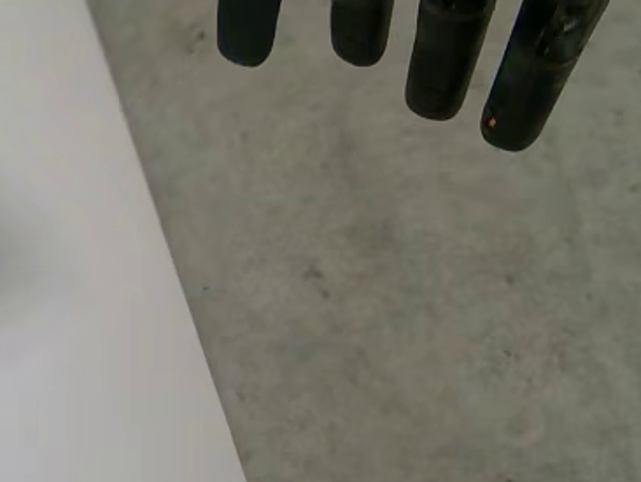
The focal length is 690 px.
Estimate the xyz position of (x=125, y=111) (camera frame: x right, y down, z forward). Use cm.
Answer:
(-15.5, -10.3, 54.4)

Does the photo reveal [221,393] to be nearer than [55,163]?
No

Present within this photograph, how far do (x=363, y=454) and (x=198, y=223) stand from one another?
0.779 ft

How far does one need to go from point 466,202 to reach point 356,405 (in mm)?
185

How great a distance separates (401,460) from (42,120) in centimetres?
39.1

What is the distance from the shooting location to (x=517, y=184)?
54.6 cm

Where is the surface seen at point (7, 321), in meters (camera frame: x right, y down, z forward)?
(-0.136, 0.035, 0.285)

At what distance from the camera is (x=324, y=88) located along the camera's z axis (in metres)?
0.54

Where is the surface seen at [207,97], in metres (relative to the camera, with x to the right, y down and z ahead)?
(-0.088, -0.111, 0.541)

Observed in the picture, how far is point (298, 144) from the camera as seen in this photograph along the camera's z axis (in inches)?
21.40

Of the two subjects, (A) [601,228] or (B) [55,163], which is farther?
(A) [601,228]

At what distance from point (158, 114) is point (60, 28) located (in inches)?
4.21

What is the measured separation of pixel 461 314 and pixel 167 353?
23.5 centimetres

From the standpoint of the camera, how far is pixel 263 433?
58.0cm

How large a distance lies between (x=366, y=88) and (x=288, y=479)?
32.8cm

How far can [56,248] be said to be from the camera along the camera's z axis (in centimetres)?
35.2

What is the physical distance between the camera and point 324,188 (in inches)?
21.59

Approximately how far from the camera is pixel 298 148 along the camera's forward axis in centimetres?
54.4

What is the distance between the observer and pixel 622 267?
553 millimetres

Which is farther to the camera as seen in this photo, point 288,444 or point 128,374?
point 288,444

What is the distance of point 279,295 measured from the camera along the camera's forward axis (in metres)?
0.56
